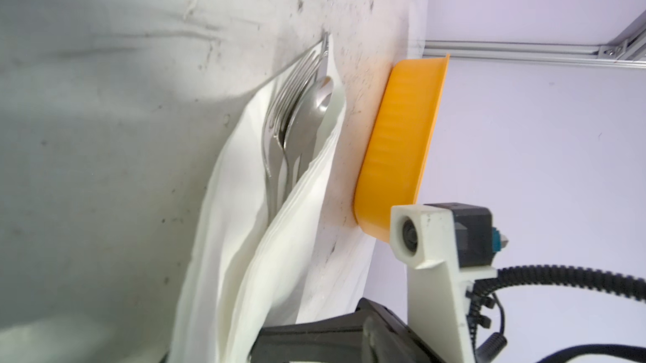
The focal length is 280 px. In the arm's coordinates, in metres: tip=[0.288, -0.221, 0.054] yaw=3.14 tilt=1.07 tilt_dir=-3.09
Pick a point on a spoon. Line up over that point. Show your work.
Spoon: at (306, 118)
Going straight down, the gripper lands at: (206, 295)
Gap right in the image: about 0.085 m
Gap up in the image: about 0.047 m
Image right, in the arm's axes = (cos(yaw), sin(yaw)) = (cos(3.14), sin(3.14)) = (-1.000, 0.002)
Image up, in the arm's axes = (-sin(yaw), cos(yaw)) = (-0.002, -1.000)
Move = gap right * image right + gap up * image up = 0.085 * (-1.000, 0.002) + 0.047 * (-0.002, -1.000) = (-0.085, -0.047) m
Goal = tip + move = (0.288, -0.221) + (-0.085, -0.047) = (0.203, -0.268) m
Distance to move = sqrt((-0.085)^2 + (-0.047)^2) = 0.097 m
Lined up before the move (within 0.02 m)? 0.097 >= 0.02, so no
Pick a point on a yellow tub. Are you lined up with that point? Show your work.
Yellow tub: at (392, 172)
Going straight down, the gripper lands at: (206, 295)
Gap right in the image: about 0.253 m
Gap up in the image: about -0.042 m, after correcting for the viewing angle (in raw pixels, the point is above the landing spot)
Image right, in the arm's axes = (cos(yaw), sin(yaw)) = (cos(3.14), sin(3.14)) = (-1.000, 0.002)
Image up, in the arm's axes = (-sin(yaw), cos(yaw)) = (-0.002, -1.000)
Move = gap right * image right + gap up * image up = 0.253 * (-1.000, 0.002) + (-0.042) * (-0.002, -1.000) = (-0.253, 0.043) m
Goal = tip + move = (0.288, -0.221) + (-0.253, 0.043) = (0.035, -0.178) m
Distance to move = sqrt((-0.253)^2 + 0.043^2) = 0.257 m
Lined up (within 0.02 m)? 0.257 >= 0.02, so no
